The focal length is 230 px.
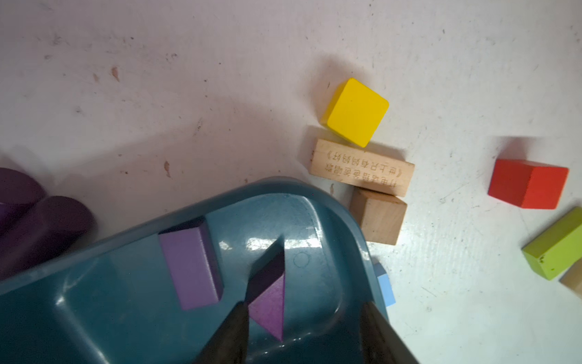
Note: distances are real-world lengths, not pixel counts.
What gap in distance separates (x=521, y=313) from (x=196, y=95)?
0.35 m

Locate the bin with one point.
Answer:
(79,247)

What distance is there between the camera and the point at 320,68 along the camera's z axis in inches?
6.27

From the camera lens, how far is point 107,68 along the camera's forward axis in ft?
0.51

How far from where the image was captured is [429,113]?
0.554 ft

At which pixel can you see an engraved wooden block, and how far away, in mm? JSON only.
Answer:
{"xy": [362, 168], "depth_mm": 162}

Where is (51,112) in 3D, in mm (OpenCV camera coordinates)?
(-155, -42, 160)

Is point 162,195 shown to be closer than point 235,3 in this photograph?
No

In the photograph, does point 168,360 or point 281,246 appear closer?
point 281,246

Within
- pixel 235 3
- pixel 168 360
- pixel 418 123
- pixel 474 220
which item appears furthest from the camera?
pixel 168 360

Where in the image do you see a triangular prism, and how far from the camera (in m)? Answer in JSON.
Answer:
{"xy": [269, 304], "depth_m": 0.168}

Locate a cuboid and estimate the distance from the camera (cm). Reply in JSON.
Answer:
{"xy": [190, 269], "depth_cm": 17.3}

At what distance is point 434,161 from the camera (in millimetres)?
177

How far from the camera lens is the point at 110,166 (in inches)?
6.68

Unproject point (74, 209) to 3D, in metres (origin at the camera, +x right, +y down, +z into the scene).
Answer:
(-0.147, 0.018, 0.166)

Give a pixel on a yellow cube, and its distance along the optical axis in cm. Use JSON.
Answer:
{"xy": [355, 112], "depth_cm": 13.8}

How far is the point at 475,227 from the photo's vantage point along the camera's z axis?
19.2 centimetres

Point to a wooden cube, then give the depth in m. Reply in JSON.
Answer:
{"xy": [377, 216], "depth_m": 0.155}

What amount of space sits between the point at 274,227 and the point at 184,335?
123 mm

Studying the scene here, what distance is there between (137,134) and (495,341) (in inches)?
14.47

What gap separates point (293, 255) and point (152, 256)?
0.11 metres

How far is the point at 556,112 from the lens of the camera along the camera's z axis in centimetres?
17.2

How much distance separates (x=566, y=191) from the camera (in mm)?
188
